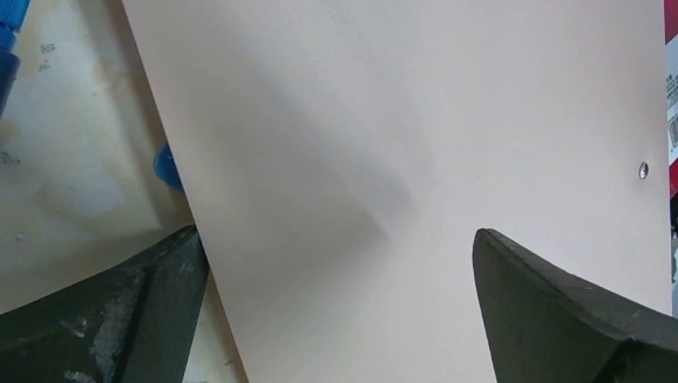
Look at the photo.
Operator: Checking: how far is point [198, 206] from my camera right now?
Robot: 138 millimeters
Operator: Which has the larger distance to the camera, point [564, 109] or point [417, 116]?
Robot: Point [564, 109]
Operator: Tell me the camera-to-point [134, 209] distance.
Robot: 141 millimeters
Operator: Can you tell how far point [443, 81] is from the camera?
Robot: 167 millimeters
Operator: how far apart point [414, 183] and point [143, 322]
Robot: 97 millimeters
